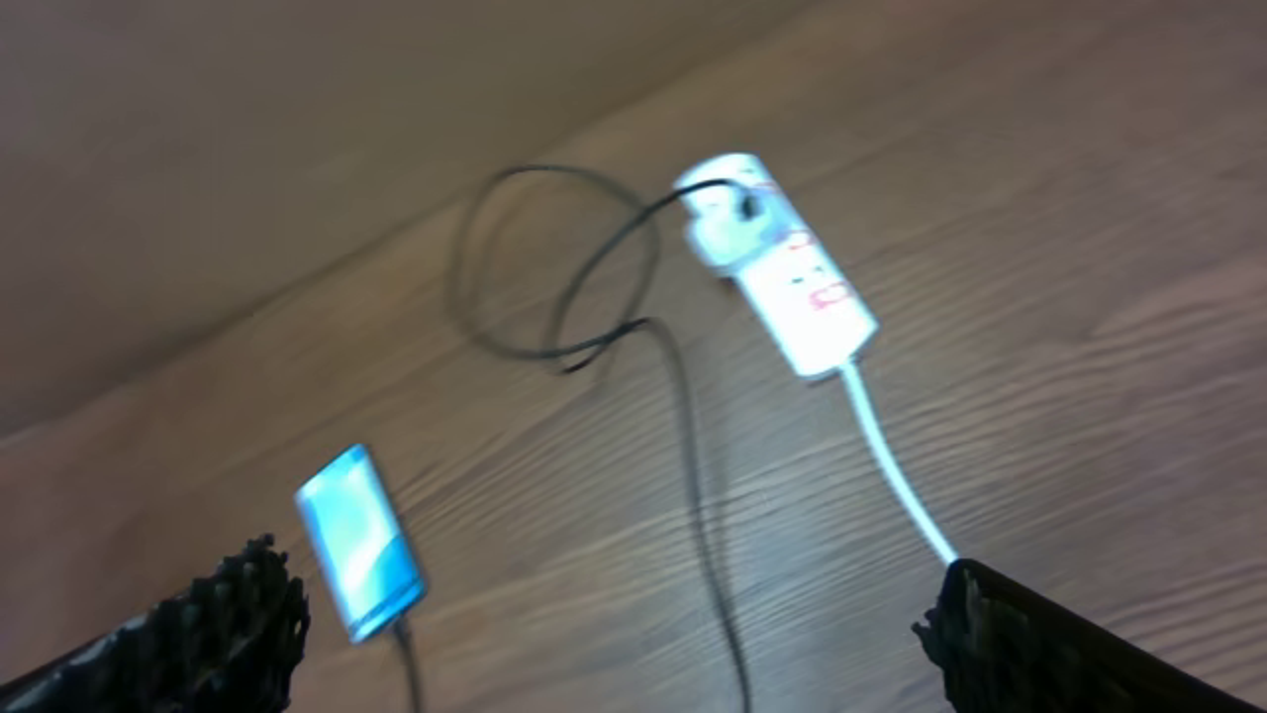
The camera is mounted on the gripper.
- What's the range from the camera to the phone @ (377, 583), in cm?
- 55.0 centimetres
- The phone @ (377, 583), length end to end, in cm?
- 15.7 centimetres
